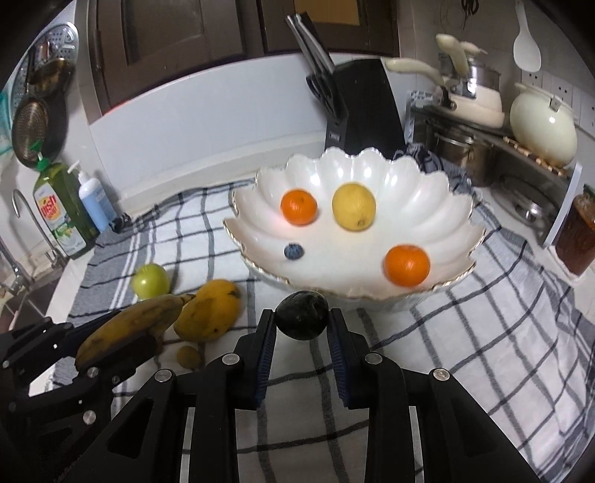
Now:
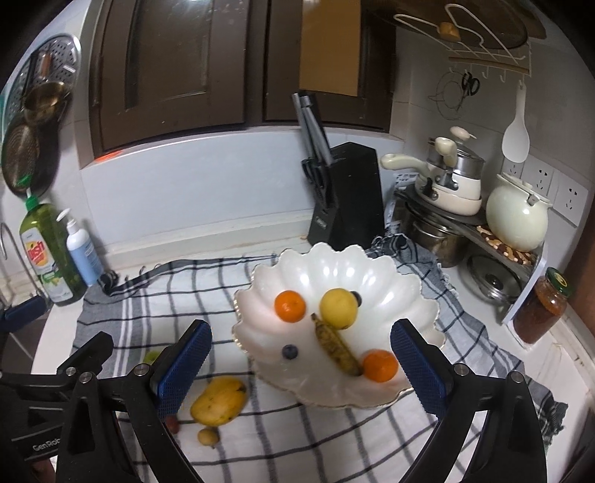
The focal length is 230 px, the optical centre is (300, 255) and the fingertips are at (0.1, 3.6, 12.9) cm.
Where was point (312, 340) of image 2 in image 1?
[325, 242]
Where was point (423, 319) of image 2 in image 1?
[455, 218]
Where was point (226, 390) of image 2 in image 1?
[214, 294]
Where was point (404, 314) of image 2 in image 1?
[433, 216]
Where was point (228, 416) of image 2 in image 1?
[215, 327]
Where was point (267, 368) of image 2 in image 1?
[270, 266]
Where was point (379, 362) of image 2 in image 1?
[405, 256]
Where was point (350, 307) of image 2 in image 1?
[365, 199]
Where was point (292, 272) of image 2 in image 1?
[301, 173]
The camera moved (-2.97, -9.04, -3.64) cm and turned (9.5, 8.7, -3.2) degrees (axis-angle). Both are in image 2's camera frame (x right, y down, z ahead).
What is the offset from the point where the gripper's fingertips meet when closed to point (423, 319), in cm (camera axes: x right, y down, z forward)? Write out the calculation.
Match in image 1: (455, 218)
Lens distortion: too large to triangulate
Depth by eye ≈ 29.7 cm
Right of the camera ≈ 18.1 cm
Down from the camera ≈ 9.5 cm
Offset = (right, down, depth) - fingertips = (18.1, 9.5, 29.7) - (0.1, 3.6, 12.9) = (18.0, 5.9, 16.8) cm
Would closing now pinch that exact spot? no
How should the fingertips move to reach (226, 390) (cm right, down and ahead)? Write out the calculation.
Match in image 1: (214, 294)
Lens distortion: too large to triangulate
Depth by eye ≈ 21.8 cm
Right of the camera ≈ -8.4 cm
Down from the camera ≈ 15.4 cm
Offset = (right, down, depth) - fingertips = (-8.4, 15.4, 21.8) - (0.1, 3.6, 12.9) = (-8.5, 11.8, 8.9) cm
Would closing now pinch that exact spot? no
